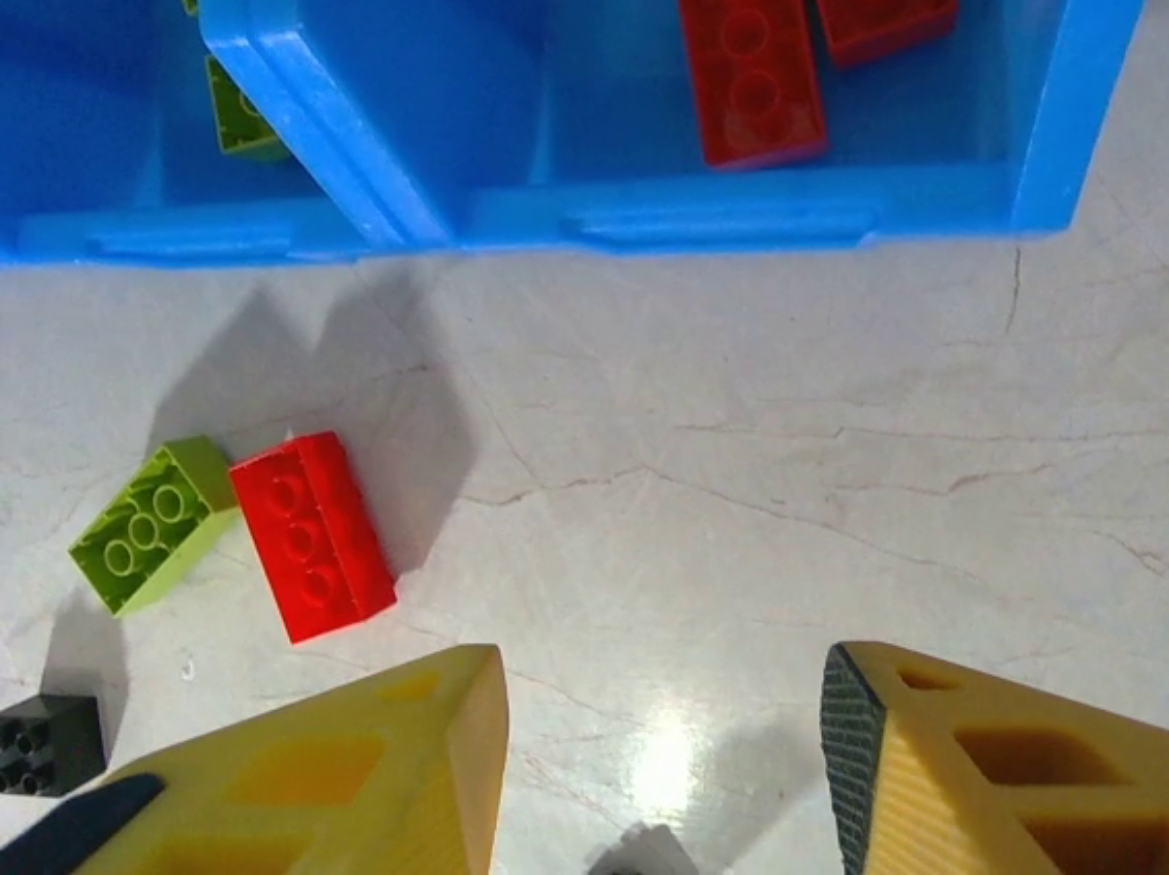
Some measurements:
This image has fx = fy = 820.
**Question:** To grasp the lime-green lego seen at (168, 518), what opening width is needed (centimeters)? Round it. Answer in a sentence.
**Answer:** The lime-green lego seen at (168, 518) is roughly 4 centimeters across.

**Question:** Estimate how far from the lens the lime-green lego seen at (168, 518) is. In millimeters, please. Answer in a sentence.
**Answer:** The lime-green lego seen at (168, 518) has a depth from the camera of 285 millimeters.

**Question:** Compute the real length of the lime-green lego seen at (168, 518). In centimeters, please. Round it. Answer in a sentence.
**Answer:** Measured end to end, the lime-green lego seen at (168, 518) is approximately 7 centimeters.

